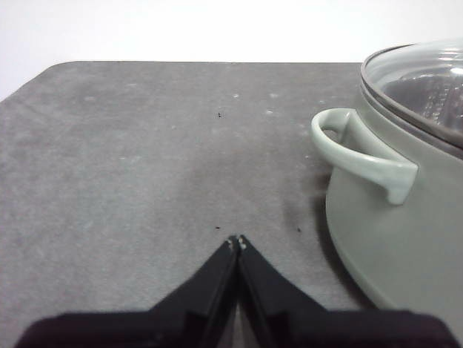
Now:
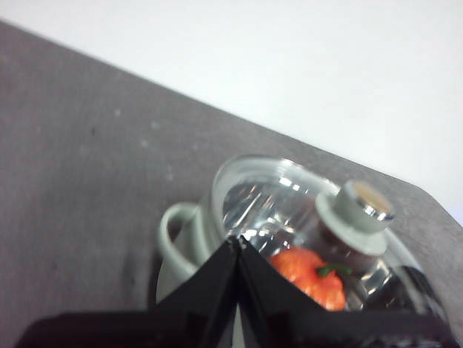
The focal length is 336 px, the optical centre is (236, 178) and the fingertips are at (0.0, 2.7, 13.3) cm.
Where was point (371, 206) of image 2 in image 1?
out of view
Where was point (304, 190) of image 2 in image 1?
out of view
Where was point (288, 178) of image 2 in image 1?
[461, 66]
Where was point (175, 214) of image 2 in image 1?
[326, 119]
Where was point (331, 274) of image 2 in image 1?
out of view
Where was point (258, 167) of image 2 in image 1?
[407, 61]
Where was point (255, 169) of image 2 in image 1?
[404, 66]
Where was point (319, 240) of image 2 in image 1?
out of view
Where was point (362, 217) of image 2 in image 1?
out of view
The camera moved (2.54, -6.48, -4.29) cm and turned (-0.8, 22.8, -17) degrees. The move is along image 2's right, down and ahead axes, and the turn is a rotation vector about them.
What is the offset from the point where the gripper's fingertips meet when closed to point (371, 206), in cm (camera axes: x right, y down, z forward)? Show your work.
In image 1: out of view, so can't triangulate
Estimated depth ≈ 26.8 cm
Right of the camera = (x − centre x) × depth / focal length = (371 − 236) × 26.8 / 336 = 10.8 cm
Down from the camera = (y − centre y) × depth / focal length = (206 − 178) × 26.8 / 336 = 2.2 cm
From the fingertips = (right, down, depth) − fingertips = (10.8, 2.2, 26.8) − (0.0, 2.7, 13.3) = (10.8, -0.5, 13.5) cm
If I closed now, would that point be between the fingertips? no
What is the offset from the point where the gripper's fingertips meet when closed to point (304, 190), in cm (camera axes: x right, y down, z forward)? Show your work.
In image 1: out of view, so can't triangulate
Estimated depth ≈ 38.7 cm
Right of the camera = (x − centre x) × depth / focal length = (304 − 236) × 38.7 / 336 = 7.8 cm
Down from the camera = (y − centre y) × depth / focal length = (190 − 178) × 38.7 / 336 = 1.4 cm
From the fingertips = (right, down, depth) − fingertips = (7.8, 1.4, 38.7) − (0.0, 2.7, 13.3) = (7.8, -1.3, 25.4) cm
If I closed now, would that point be between the fingertips? no
